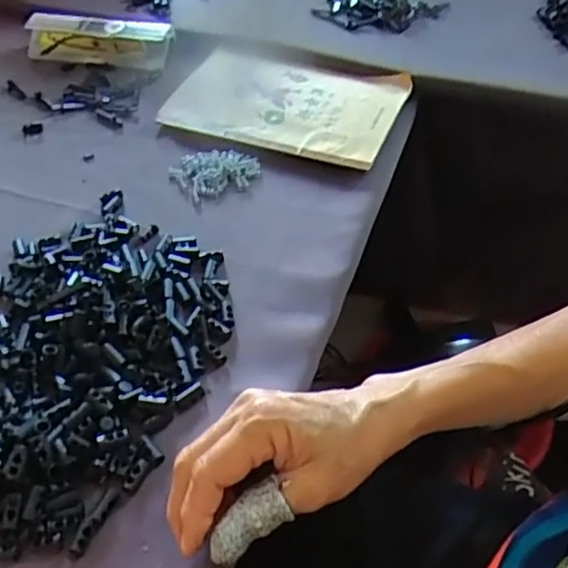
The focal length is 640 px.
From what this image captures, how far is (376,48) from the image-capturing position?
0.672m

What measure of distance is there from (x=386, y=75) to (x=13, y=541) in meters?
0.517

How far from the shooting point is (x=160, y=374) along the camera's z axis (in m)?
0.403

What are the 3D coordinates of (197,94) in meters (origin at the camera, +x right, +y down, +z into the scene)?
(-0.087, -0.190, 0.639)

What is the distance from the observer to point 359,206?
1.706 feet

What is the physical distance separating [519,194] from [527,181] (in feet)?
0.054

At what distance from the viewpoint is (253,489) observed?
0.319 metres

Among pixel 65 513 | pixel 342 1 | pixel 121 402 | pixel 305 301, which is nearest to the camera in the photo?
pixel 65 513

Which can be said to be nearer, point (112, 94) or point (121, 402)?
point (121, 402)

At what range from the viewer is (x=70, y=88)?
65.0 centimetres

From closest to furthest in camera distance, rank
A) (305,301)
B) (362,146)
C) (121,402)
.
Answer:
1. (121,402)
2. (305,301)
3. (362,146)

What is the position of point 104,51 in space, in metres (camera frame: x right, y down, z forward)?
(-0.194, -0.251, 0.688)

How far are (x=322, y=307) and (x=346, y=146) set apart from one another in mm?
177

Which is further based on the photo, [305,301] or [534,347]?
[305,301]

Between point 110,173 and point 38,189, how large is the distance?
6.7cm

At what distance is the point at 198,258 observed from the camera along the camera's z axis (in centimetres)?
47.5

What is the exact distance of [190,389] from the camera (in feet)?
1.308

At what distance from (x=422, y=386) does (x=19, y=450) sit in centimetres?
22.7

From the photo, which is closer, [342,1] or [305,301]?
[305,301]

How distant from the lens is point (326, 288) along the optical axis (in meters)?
0.462

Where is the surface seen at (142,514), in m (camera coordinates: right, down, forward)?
(-0.078, 0.127, 0.352)

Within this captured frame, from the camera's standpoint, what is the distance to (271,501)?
31.4 centimetres

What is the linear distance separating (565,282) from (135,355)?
1.786 ft
